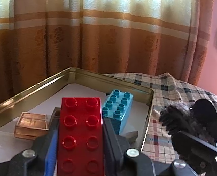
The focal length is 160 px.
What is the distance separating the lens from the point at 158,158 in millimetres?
218

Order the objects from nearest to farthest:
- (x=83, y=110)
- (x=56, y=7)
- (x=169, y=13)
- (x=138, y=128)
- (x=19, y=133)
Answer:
(x=83, y=110)
(x=19, y=133)
(x=138, y=128)
(x=56, y=7)
(x=169, y=13)

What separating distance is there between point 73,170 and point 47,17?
71.6 cm

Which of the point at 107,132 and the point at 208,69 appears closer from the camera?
the point at 107,132

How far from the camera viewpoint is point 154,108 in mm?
345

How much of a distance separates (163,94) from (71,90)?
0.786ft

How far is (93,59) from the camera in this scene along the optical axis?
725 mm

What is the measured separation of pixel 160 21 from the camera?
65.9cm

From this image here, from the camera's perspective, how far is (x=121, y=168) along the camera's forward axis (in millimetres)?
74

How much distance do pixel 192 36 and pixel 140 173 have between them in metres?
0.727

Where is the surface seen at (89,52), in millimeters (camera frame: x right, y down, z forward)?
(-85, -161, 699)

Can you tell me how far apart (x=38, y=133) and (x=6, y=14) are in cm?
74.4

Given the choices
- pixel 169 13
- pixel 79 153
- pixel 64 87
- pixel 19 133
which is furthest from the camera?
pixel 169 13

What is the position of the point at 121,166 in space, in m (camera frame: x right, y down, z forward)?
(0.008, 0.041, 0.075)

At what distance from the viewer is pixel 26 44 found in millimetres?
606

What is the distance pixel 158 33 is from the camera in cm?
66.9

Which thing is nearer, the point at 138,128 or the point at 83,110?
the point at 83,110

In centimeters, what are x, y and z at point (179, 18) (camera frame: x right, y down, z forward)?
(35.3, -32.0, 65.0)

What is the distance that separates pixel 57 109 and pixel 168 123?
183 millimetres

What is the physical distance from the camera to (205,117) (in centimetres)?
12.6

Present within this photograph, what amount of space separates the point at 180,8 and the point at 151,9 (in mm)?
159

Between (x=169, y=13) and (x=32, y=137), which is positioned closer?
(x=32, y=137)

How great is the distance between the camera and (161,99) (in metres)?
0.382
